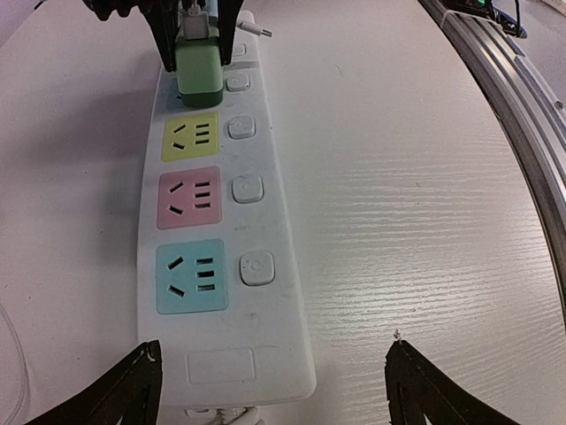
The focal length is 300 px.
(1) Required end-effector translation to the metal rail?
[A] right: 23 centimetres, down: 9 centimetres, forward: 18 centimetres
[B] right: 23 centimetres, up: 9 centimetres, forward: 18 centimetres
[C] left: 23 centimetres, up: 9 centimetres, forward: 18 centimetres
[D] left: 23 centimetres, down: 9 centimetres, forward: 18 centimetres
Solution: B
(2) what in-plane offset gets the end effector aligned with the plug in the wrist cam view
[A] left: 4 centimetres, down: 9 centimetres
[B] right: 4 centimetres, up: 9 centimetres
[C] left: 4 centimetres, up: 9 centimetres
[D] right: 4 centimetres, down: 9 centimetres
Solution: C
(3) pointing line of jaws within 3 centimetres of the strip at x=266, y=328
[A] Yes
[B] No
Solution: A
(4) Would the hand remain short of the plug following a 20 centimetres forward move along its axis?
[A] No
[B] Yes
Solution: A
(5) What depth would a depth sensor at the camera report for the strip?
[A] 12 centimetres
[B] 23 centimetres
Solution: A
